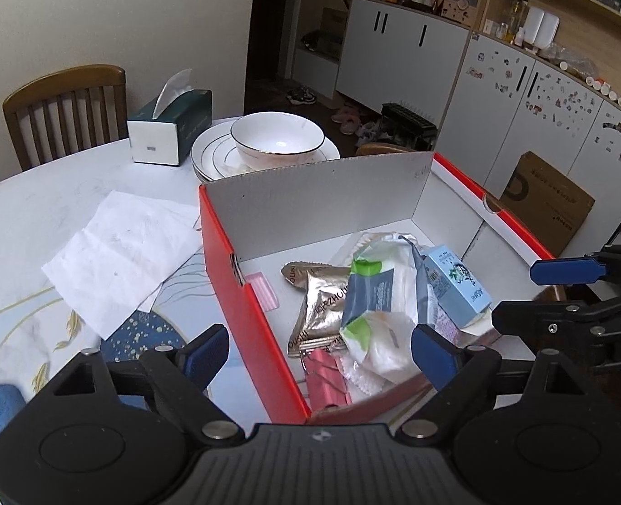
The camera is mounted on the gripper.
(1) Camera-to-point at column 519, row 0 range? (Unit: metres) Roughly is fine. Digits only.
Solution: 1.3
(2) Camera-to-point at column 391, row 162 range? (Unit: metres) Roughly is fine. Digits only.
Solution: 0.4
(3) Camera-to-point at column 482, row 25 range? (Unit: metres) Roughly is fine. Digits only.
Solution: 1.4
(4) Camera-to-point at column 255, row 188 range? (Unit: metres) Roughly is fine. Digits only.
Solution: 0.3
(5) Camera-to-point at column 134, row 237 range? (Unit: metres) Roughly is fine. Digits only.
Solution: 0.4
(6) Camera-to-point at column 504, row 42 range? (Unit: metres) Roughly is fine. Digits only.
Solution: 1.3
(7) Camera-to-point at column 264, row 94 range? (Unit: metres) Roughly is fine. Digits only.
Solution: 2.6
